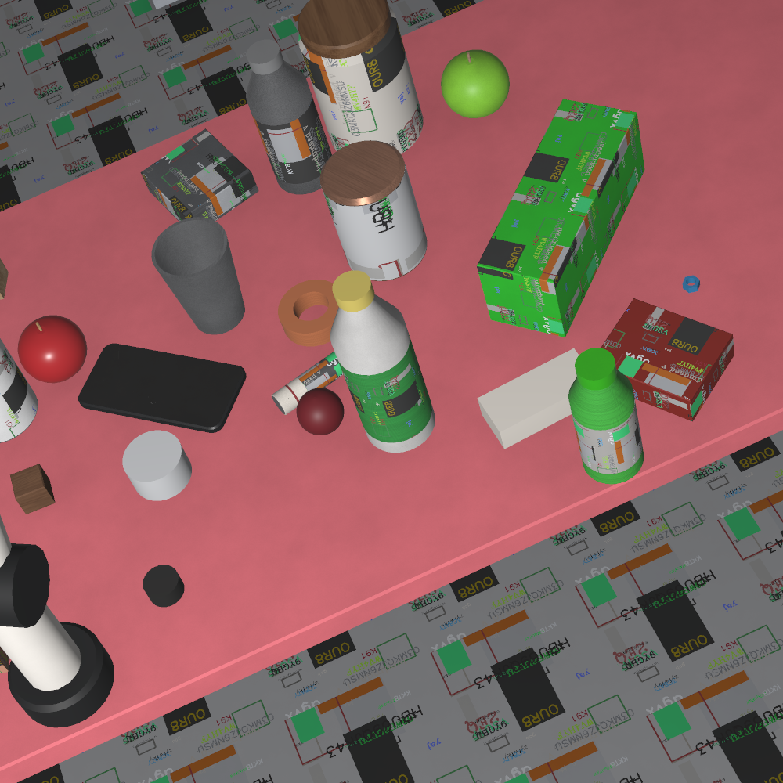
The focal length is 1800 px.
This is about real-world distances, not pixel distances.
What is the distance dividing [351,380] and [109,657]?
0.289 metres

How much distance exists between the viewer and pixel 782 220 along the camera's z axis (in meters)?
1.546

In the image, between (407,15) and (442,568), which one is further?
(407,15)

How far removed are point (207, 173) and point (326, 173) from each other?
7.34 inches

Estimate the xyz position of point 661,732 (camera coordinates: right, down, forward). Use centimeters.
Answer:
(31.0, 39.1, 206.8)

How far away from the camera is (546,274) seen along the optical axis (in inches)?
57.76

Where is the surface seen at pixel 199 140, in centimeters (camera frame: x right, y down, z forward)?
(-18.2, -23.8, 170.8)

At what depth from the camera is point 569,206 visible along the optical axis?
1.504 meters

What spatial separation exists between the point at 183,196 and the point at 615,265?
0.409 meters

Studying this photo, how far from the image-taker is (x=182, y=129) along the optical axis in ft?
9.217

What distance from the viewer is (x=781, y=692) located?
2.066 meters

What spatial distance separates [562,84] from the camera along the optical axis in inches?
66.64

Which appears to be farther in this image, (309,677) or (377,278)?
(309,677)

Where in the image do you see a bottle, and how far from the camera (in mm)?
[605,418], 1355 mm

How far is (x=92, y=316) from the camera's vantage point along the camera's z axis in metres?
1.644

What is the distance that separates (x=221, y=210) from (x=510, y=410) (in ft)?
1.256

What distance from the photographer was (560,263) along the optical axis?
1471 mm

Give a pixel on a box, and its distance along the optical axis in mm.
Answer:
(200,179), 1677 mm
